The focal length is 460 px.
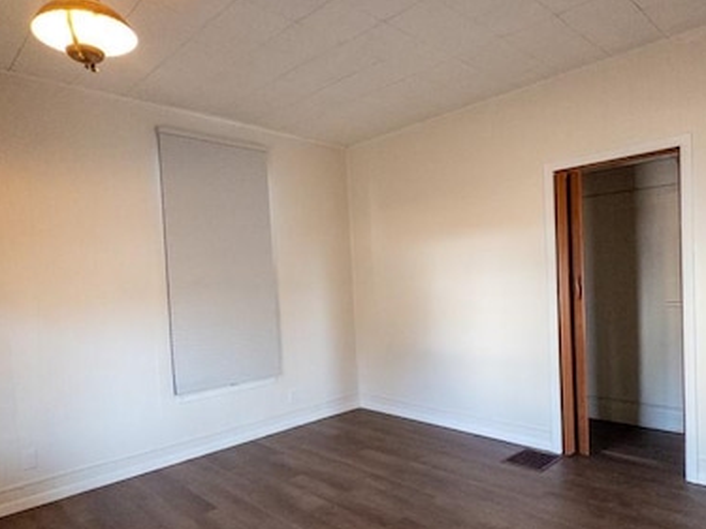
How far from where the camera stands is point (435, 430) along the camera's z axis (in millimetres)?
4303

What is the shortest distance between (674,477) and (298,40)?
3.82 m

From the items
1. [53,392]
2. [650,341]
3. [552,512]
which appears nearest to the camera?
[552,512]

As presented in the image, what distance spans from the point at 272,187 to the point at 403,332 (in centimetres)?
200

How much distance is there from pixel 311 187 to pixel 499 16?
2.75 m

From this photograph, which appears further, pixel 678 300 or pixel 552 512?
pixel 678 300

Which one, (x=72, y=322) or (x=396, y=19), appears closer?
(x=396, y=19)

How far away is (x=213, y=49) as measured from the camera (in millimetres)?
3157

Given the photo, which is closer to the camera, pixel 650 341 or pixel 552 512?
pixel 552 512

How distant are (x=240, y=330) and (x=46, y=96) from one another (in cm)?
227

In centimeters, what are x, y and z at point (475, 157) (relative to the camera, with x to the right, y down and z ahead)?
(112, -94, 416)

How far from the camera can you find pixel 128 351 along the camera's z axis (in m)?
3.75

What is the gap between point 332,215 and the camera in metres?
5.28

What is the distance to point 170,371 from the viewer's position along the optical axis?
12.9ft

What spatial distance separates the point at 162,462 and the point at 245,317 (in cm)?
139

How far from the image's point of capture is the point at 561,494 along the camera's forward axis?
9.29 feet

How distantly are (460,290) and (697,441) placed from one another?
6.99 ft

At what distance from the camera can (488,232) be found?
404 cm

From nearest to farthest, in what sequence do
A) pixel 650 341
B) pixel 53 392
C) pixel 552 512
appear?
pixel 552 512, pixel 53 392, pixel 650 341

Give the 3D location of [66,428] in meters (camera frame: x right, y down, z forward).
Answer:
(-2.05, 1.20, 3.42)

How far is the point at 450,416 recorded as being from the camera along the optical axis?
14.2ft

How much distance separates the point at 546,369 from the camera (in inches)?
142

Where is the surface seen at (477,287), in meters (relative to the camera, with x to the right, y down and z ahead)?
(1.15, 0.23, 4.12)
